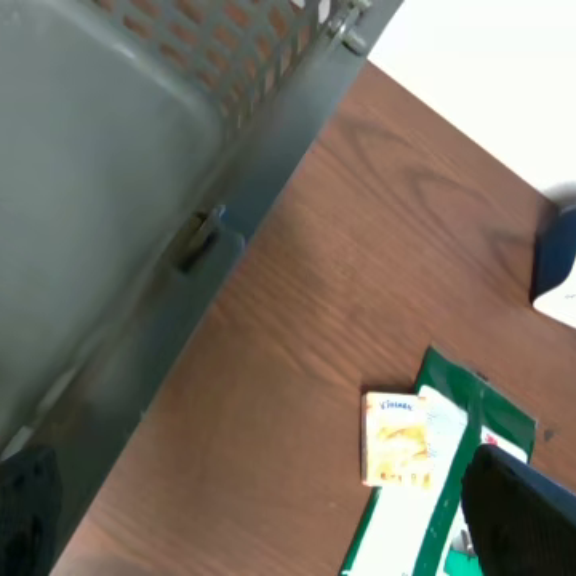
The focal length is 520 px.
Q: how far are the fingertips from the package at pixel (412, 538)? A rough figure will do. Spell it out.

thirty-nine centimetres

